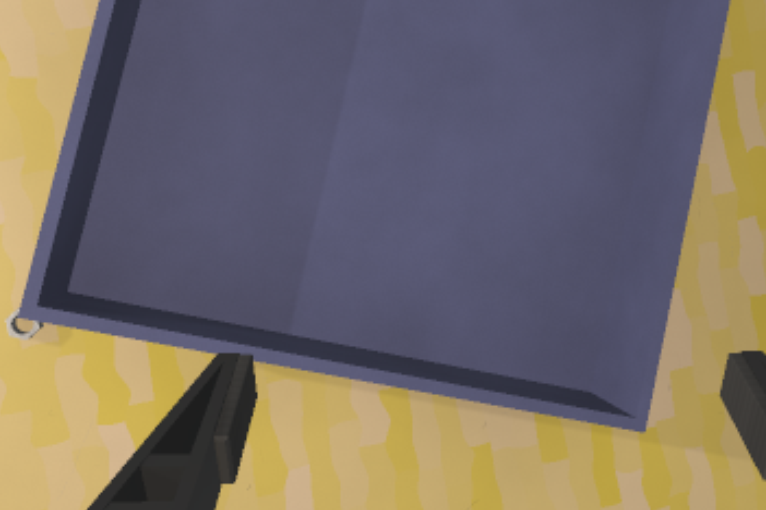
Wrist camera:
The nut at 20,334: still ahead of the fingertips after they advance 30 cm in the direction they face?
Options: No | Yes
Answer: No
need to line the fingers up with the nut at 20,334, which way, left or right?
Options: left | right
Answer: left
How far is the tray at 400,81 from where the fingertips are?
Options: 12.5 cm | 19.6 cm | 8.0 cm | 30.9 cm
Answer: 19.6 cm
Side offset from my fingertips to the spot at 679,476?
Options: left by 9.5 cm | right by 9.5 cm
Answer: right by 9.5 cm
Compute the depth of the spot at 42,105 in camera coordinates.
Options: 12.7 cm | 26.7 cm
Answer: 26.7 cm
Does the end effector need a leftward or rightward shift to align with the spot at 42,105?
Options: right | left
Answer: left
